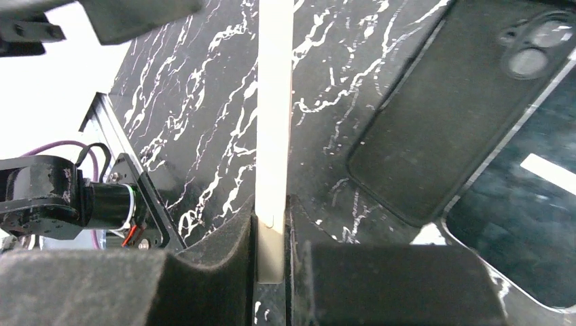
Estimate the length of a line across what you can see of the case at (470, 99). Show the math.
True span ≈ 7.8 cm
Edges: (416, 54), (508, 131)
Apparent span = √((508 - 416)² + (131 - 54)²) = 120 px
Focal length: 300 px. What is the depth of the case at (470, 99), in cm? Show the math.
Distance from the camera = focal length × true span / apparent span = 300 × 7.8 / 120 = 19.5 cm
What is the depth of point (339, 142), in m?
0.235
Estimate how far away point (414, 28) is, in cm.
21.3
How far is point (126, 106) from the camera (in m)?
0.493
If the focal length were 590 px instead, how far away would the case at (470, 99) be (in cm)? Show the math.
Distance from the camera = focal length × true span / apparent span = 590 × 7.8 / 120 = 38.4 cm
